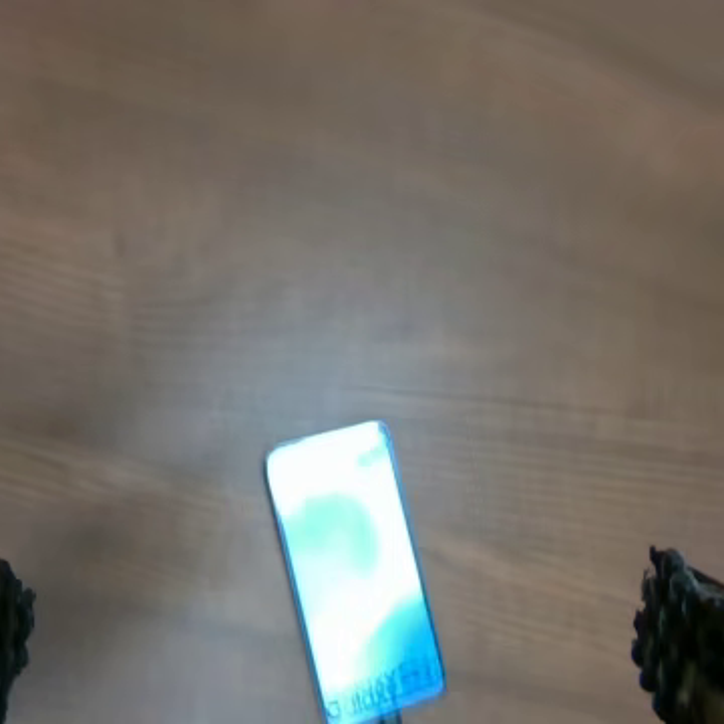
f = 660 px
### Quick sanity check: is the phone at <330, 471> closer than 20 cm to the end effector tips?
No.

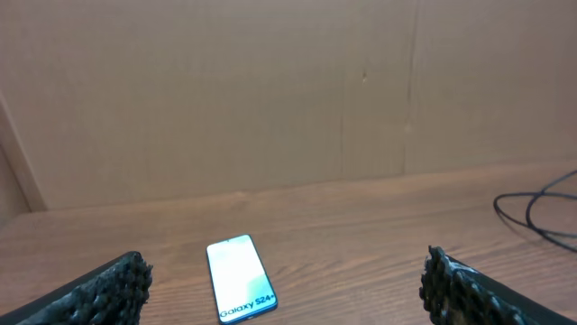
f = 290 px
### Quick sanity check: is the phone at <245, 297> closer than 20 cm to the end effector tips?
No.

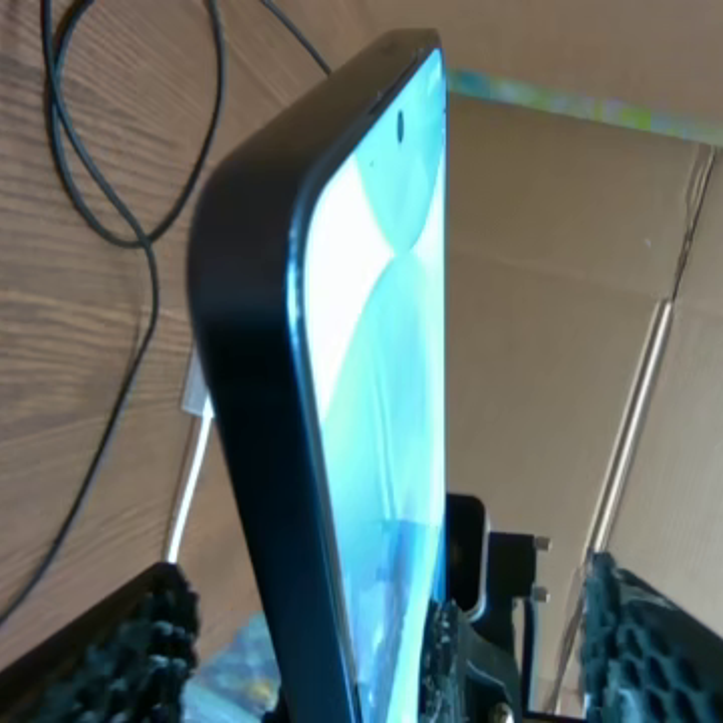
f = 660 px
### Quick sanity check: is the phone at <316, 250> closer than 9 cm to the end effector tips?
Yes.

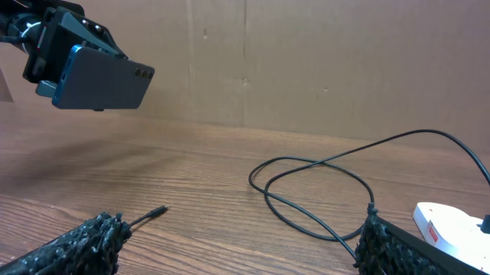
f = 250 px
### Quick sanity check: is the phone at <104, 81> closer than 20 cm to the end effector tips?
No.

